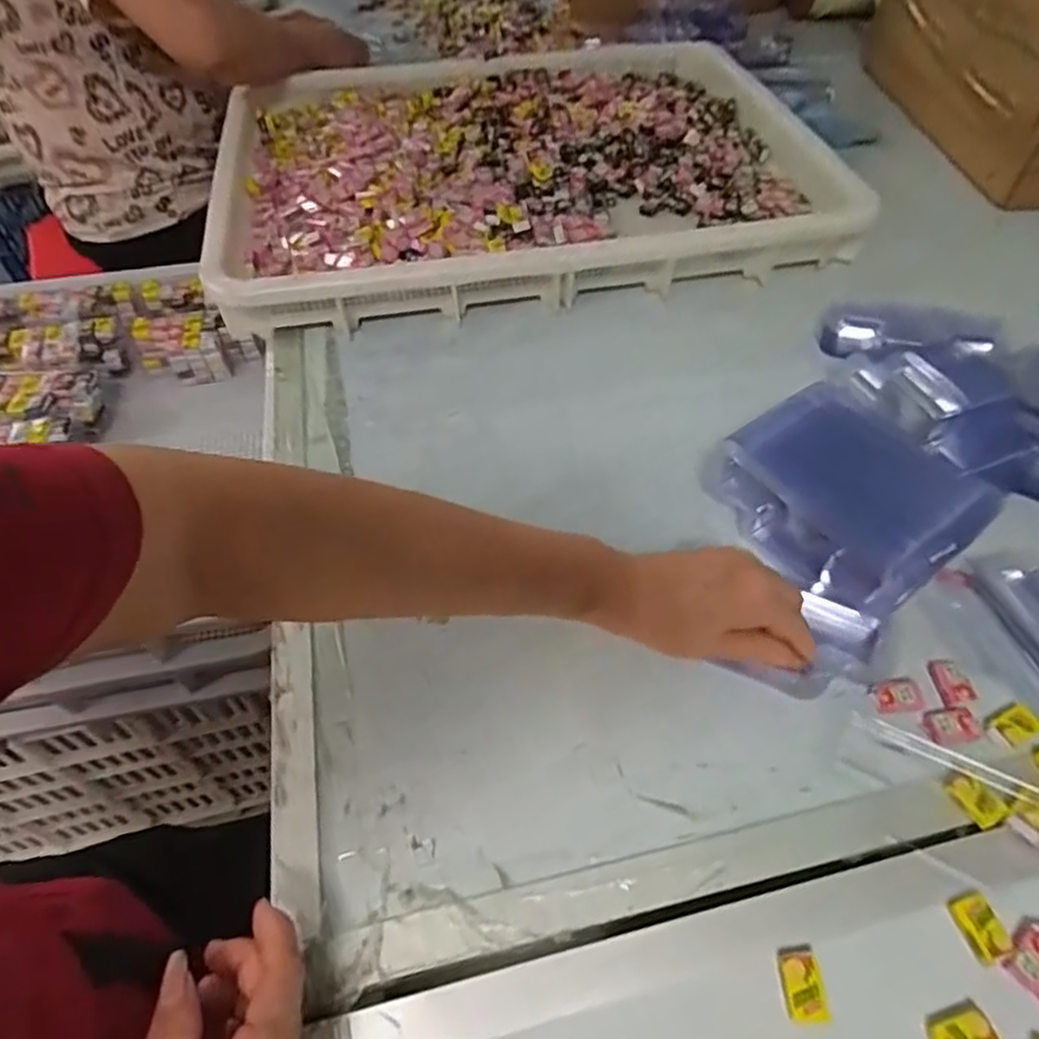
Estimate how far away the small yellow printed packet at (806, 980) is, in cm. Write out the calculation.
Endpoints: (793, 946), (811, 1025)
True size: about 3.7 cm
Apparent size = sqrt((811 - 793)^2 + (1025 - 946)^2) = 81 px
Focal length: about 690 px
Distance = focal length * true size / apparent size = 690 * 3.7 / 81 = 31.5 cm
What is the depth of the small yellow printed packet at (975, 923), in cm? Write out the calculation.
Endpoints: (960, 894), (1000, 959)
True size: about 3.6 cm
Apparent size = sqrt((1000 - 960)^2 + (959 - 894)^2) = 76 px
Distance = focal length * true size / apparent size = 690 * 3.6 / 76 = 32.7 cm
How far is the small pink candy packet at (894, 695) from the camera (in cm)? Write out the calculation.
Endpoints: (870, 695), (922, 695)
True size: about 3.0 cm
Apparent size = 922 - 870 = 52 px
Distance = focal length * true size / apparent size = 690 * 3.0 / 52 = 39.8 cm
